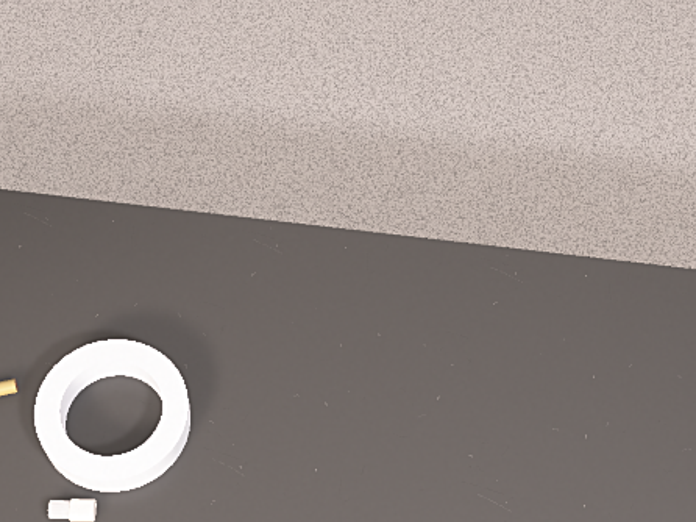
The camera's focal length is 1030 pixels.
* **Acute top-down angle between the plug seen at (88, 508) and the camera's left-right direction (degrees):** 1
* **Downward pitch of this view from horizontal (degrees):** 58
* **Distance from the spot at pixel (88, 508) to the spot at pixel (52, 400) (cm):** 8.5
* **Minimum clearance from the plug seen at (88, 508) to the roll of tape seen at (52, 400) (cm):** 0.9
